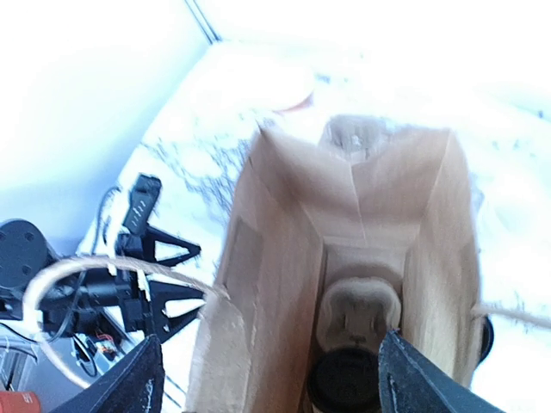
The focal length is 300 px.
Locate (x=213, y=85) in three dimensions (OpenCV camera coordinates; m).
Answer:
(-0.134, -0.288, 0.674)

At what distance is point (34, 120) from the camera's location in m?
0.46

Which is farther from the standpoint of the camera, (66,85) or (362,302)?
(66,85)

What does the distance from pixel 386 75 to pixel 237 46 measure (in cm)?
40.2

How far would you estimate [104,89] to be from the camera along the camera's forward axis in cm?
58.3

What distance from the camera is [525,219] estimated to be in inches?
13.75

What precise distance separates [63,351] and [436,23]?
3.378 feet

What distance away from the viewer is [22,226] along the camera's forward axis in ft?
0.59

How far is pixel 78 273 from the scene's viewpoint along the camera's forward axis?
238 millimetres

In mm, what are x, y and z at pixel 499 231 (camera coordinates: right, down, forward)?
(356, 41, 361)

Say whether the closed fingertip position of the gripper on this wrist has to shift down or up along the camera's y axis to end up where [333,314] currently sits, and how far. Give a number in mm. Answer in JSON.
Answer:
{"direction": "down", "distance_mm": 107}

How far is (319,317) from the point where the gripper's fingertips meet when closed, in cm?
33.6

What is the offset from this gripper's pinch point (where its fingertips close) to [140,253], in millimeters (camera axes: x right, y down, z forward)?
(-132, -2, 189)

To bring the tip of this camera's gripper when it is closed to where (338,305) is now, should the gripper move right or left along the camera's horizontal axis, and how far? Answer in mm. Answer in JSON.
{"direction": "right", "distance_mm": 100}

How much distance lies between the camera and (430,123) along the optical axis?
1.530 ft

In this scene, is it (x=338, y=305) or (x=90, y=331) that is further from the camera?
(x=90, y=331)

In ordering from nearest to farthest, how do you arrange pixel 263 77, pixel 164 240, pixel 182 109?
pixel 164 240 → pixel 263 77 → pixel 182 109

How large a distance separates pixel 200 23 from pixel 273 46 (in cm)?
23.8

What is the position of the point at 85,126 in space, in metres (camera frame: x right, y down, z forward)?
(-0.420, -0.180, 0.578)

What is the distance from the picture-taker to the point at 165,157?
628 mm

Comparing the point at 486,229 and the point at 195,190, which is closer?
the point at 486,229

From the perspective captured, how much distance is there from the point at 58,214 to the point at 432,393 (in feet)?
2.50

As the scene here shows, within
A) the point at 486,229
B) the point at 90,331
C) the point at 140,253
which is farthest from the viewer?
the point at 90,331

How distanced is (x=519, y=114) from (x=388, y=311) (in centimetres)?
45.4

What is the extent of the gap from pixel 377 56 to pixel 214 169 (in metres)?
0.42

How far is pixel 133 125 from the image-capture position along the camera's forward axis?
0.69m

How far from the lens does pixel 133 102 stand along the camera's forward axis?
0.67 metres
